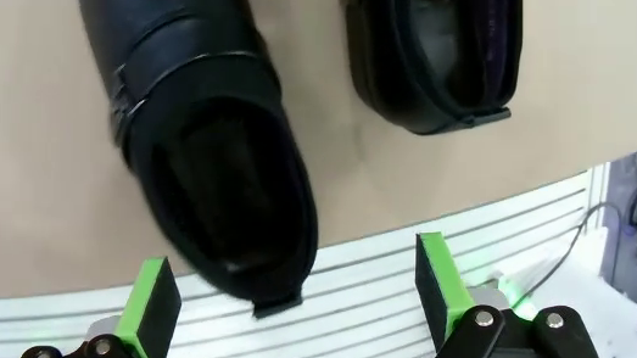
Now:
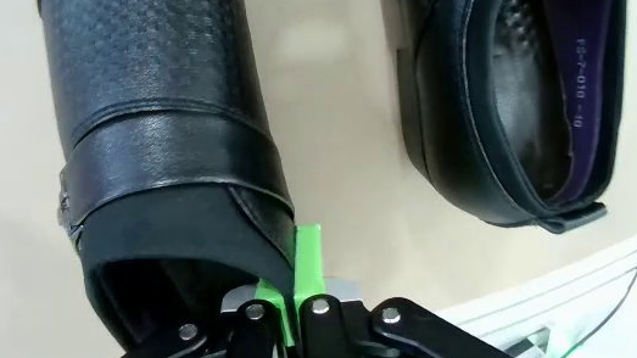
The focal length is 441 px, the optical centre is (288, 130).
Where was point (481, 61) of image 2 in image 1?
[406, 1]
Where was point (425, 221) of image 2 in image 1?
[373, 147]
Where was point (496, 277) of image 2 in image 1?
[437, 202]
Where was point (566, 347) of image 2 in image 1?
[516, 299]
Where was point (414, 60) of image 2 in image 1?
[359, 9]
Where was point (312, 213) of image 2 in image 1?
hidden
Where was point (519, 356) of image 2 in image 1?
hidden
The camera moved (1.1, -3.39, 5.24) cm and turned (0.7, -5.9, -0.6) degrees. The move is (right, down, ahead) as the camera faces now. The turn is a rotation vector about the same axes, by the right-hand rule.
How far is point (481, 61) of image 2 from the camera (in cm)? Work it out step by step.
Same point in image 1: (406, 1)
Lens distortion: too large to triangulate
Depth ≈ 13.5 cm
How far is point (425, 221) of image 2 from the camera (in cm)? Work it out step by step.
Same point in image 1: (373, 147)
Lens distortion: too large to triangulate
Depth ≈ 23.1 cm
